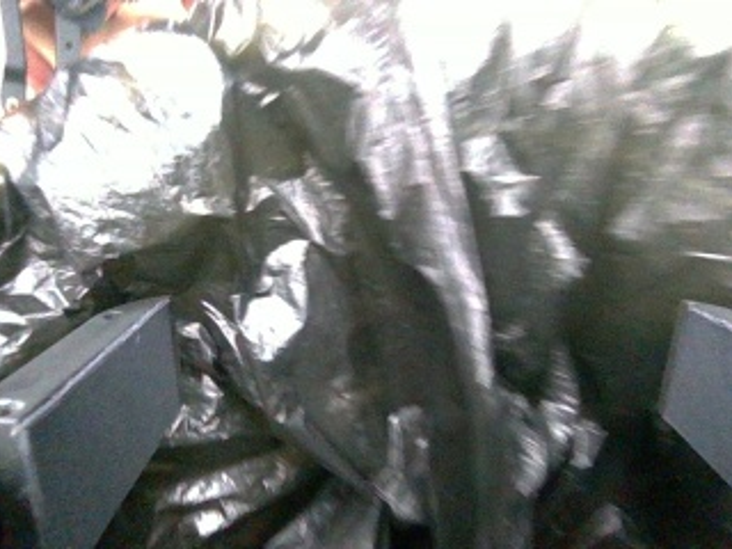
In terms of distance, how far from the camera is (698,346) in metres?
0.082

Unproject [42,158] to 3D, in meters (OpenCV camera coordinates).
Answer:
(-0.057, -0.020, 0.088)

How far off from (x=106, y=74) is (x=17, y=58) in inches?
7.22

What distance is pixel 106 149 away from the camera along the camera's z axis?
0.338 feet

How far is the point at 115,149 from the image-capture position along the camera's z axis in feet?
0.338

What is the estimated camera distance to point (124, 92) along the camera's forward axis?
0.102 meters

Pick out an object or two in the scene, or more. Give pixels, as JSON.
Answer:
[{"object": "bag", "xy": [367, 284]}]

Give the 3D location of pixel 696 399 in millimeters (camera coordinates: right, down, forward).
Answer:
(55, 21, 82)

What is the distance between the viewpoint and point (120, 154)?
0.103m

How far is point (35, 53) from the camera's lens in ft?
0.780

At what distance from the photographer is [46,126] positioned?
94 mm

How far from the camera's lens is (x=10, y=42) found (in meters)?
0.234
